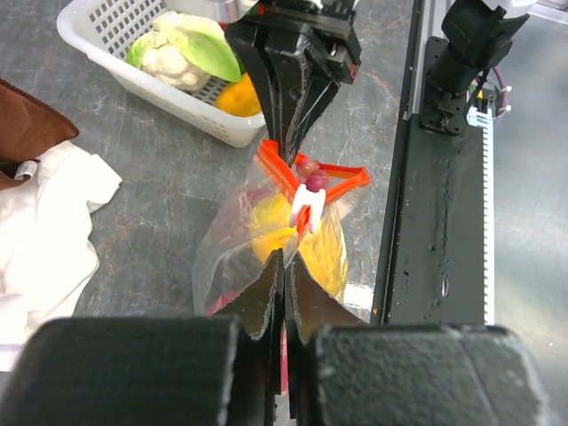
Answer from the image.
The spot at pixel 150,263 is at a depth of 15.1 inches.
The spot at pixel 507,26 is at a depth of 16.2 inches.
The spot at pixel 244,22 is at a depth of 7.6 inches.
